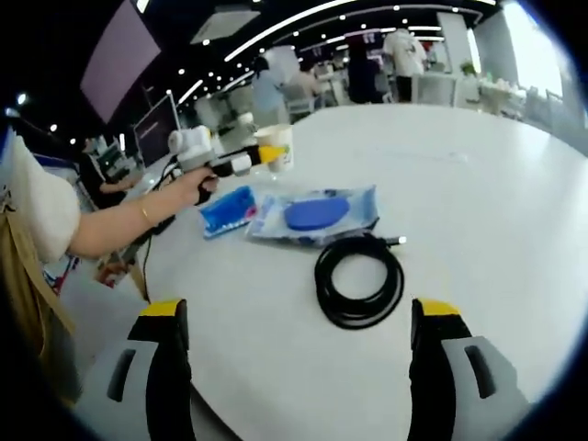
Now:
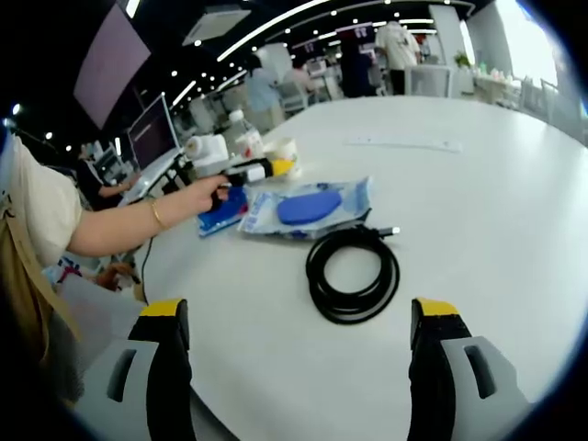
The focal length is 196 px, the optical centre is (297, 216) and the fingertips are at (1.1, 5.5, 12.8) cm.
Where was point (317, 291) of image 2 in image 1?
[324, 296]
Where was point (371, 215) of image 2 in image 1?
[378, 224]
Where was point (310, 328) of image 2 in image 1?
[315, 332]
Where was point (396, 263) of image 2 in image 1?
[401, 271]
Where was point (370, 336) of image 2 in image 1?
[374, 342]
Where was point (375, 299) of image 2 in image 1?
[380, 305]
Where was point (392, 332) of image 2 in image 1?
[396, 337]
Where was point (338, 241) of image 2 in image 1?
[346, 248]
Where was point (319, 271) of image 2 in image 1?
[326, 277]
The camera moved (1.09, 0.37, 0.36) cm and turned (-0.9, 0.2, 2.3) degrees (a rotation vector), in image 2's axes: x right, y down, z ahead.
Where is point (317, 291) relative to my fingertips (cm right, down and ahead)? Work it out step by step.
In image 1: (324, 296)
Lens distortion: small
With the camera's turn undone = (324, 296) rotated by (0.9, -0.2, -2.3) degrees = (326, 291)
Disparity in x = 326 - 317 = 9 px, too small to triangulate
Estimated depth: about 19.7 cm
Right of the camera: about 2.1 cm
Down from the camera: about 8.0 cm
Offset = (right, down, depth) - fingertips = (2.1, 8.0, 19.7) - (1.1, 5.5, 12.8) = (1.0, 2.5, 6.9) cm
Between the fingers? no
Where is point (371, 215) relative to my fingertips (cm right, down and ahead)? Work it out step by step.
In image 1: (378, 224)
Lens distortion: small
With the camera's turn undone = (378, 224) rotated by (0.9, -0.2, -2.3) degrees = (377, 218)
Disparity in x = 377 - 371 = 6 px, too small to triangulate
Estimated depth: about 26.3 cm
Right of the camera: about 10.4 cm
Down from the camera: about -0.2 cm
Offset = (right, down, depth) - fingertips = (10.4, -0.2, 26.3) - (1.1, 5.5, 12.8) = (9.3, -5.7, 13.5) cm
Between the fingers? no
